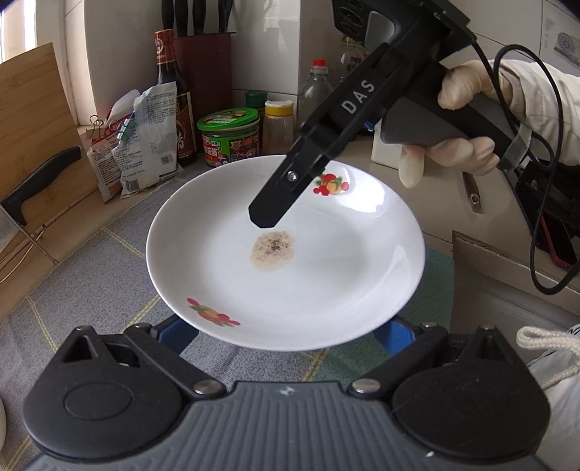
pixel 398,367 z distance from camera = 7 cm
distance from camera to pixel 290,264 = 17 cm
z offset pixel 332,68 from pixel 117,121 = 11 cm
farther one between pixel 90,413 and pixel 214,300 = pixel 214,300
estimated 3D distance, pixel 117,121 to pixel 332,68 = 40 cm
